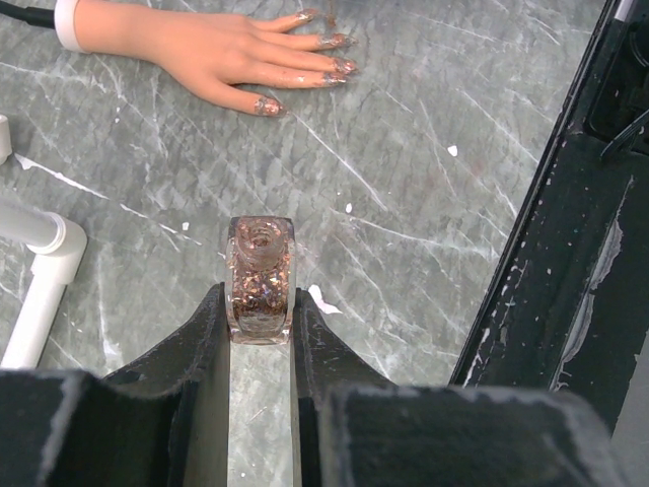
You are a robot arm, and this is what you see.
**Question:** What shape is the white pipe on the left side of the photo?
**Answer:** Tubular, with an elbow bend

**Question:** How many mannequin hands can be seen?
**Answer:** One

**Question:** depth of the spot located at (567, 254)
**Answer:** 15.1 inches

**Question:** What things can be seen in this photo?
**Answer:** There is a fake hand with glittery nails, a small glitter-filled bottle held in a dark gripper, white piping, a grey marbled surface and a worn black object on the right.

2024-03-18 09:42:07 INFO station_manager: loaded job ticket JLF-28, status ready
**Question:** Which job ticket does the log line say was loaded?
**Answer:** The log line says job ticket JLF-28 was loaded.

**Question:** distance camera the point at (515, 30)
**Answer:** 16.7 inches

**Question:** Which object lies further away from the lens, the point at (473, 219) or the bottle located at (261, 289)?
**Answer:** the point at (473, 219)

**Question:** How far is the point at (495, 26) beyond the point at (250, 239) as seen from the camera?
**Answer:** 11.7 inches

